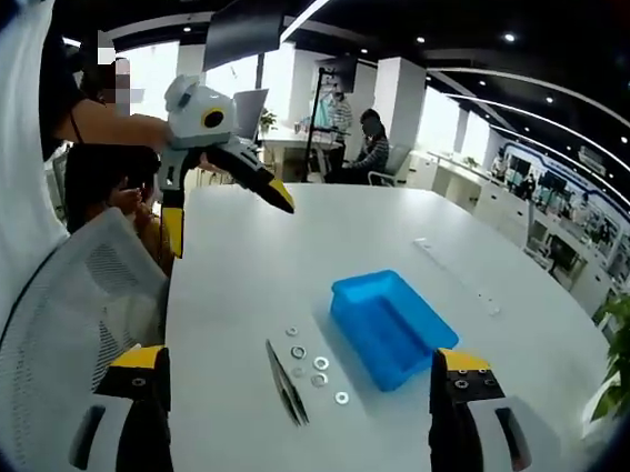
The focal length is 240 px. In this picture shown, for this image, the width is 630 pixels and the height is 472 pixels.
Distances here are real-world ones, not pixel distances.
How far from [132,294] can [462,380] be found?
370 mm

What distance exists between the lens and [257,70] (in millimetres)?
821

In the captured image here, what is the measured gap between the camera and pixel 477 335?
0.32 m

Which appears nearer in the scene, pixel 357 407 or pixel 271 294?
pixel 357 407

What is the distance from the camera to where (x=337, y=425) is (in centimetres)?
18.9

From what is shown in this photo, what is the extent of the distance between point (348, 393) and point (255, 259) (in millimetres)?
290

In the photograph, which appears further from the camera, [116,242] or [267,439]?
[116,242]

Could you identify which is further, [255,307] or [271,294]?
[271,294]

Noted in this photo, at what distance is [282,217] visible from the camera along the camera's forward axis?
23.76 inches

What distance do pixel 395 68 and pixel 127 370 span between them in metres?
4.56

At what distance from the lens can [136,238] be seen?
0.28 m

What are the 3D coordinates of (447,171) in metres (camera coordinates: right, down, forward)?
(1.790, -0.883, 2.735)

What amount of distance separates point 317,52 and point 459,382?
4753 mm

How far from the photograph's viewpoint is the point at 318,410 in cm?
20.4

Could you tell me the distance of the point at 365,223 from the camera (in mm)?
644

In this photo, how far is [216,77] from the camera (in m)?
3.01

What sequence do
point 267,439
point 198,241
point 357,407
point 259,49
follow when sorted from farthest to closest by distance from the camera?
point 259,49 > point 198,241 > point 357,407 > point 267,439

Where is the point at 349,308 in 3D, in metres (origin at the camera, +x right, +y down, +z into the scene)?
(0.045, 0.093, 0.291)

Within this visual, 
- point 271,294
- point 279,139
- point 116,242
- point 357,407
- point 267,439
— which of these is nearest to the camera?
point 267,439

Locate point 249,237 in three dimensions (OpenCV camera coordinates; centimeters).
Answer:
(-14.2, 0.2, 49.6)

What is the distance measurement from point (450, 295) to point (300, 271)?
0.31 m

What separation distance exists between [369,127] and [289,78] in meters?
2.44

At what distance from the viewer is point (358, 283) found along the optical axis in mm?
341
